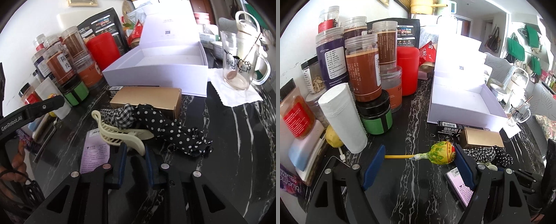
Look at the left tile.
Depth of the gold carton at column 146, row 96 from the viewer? 143 millimeters
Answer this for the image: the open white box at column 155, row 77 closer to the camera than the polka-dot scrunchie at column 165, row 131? No
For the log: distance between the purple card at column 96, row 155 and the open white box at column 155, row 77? 159 millimeters
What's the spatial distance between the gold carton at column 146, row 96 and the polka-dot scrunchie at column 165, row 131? 60 millimeters
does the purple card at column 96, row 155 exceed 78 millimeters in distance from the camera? Yes
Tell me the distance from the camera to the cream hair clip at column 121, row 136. 115 millimeters
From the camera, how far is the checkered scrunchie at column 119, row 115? 123 millimeters
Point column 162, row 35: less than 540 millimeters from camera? Yes
